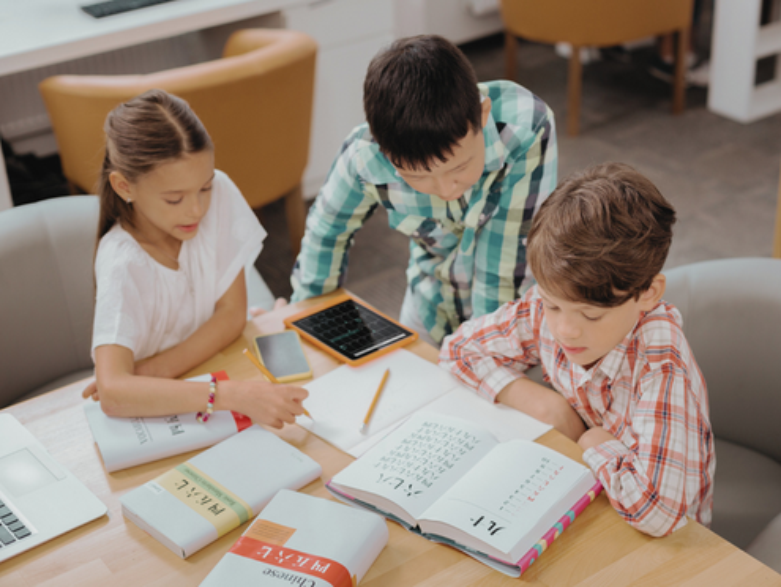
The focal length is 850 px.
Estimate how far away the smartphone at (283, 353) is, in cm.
139.6
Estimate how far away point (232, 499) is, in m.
1.104
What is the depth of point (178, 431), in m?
1.207
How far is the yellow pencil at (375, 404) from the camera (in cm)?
127.1
